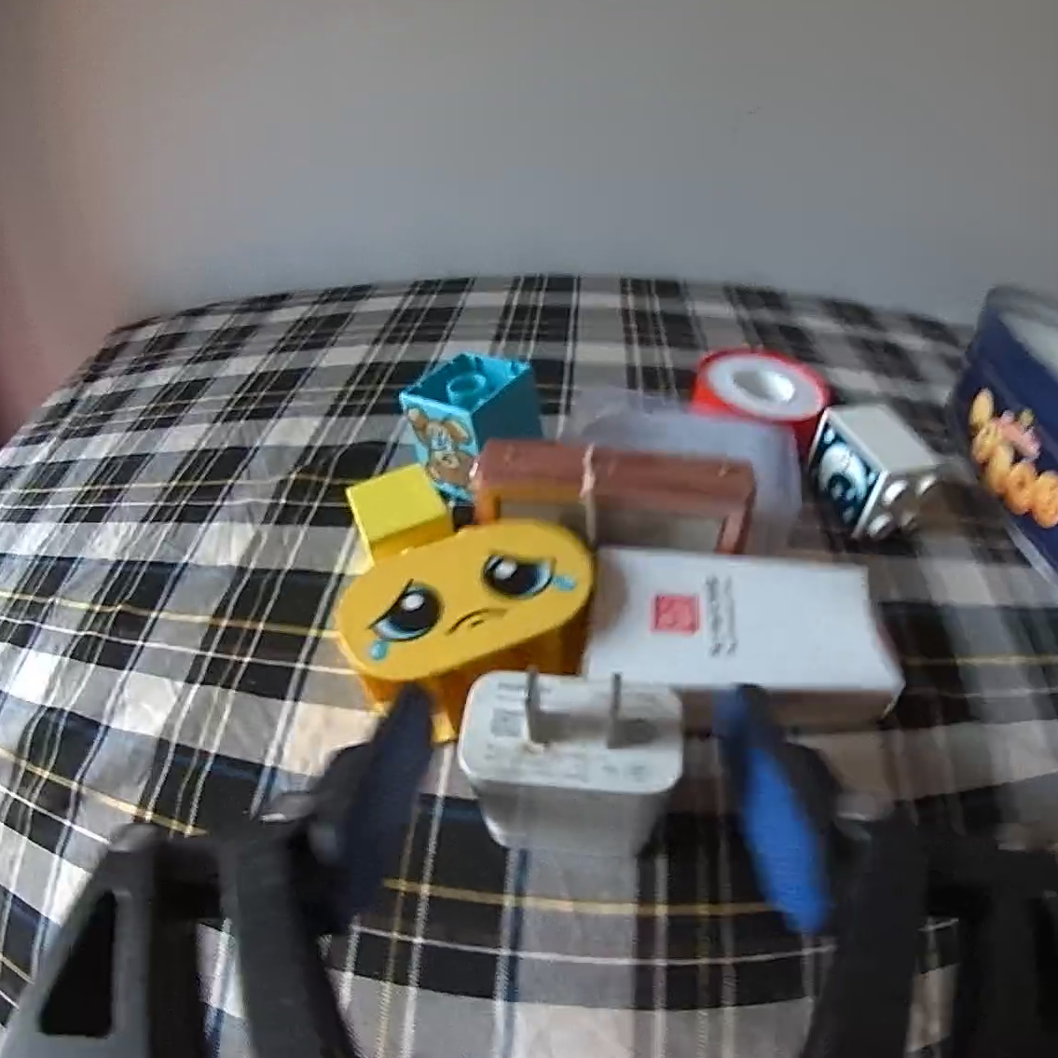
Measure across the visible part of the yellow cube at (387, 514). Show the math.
Actual size ≈ 2.6 cm
Edges: (355, 527), (441, 495)
Apparent size = √((441 - 355)² + (527 - 495)²) = 92 px
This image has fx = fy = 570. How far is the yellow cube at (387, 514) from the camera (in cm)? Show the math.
Distance from the camera = focal length × actual size / apparent size = 570 × 2.6 / 92 = 16.1 cm
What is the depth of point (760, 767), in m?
0.09
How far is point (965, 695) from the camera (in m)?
0.14
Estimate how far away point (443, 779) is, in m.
0.13
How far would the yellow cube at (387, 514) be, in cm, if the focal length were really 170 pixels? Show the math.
Distance from the camera = focal length × actual size / apparent size = 170 × 2.6 / 92 = 4.8 cm
